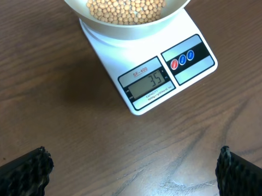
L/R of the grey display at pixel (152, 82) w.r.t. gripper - right
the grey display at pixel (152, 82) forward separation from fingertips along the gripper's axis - 0.168 m
